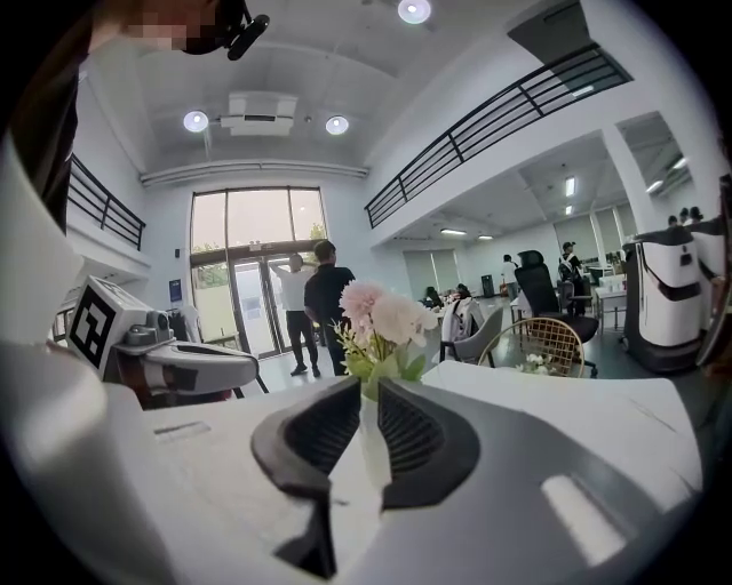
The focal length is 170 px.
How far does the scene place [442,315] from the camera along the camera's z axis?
1824 millimetres

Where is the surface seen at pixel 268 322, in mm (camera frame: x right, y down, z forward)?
(-2409, 731, 3802)

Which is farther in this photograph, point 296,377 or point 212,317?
point 212,317

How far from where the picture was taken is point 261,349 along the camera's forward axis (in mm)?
3649

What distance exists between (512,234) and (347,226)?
556.0 centimetres

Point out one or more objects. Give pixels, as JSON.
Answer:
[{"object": "vase", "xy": [374, 446]}]

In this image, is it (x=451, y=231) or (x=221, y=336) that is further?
(x=451, y=231)

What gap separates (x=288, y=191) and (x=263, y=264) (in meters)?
2.166

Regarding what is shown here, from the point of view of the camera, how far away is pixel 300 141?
365.8 cm

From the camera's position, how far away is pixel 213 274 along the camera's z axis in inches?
126.79

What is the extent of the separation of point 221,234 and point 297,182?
2422 millimetres

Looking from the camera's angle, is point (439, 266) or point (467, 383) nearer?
point (467, 383)

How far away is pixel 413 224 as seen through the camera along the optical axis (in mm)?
3612

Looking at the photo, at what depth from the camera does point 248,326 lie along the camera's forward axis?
3.559 metres

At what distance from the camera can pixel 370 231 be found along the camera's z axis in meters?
4.890

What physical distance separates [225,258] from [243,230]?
818mm

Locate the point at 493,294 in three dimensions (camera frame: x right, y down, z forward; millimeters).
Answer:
(5129, 66, 6142)

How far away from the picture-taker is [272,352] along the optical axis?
3.778 m
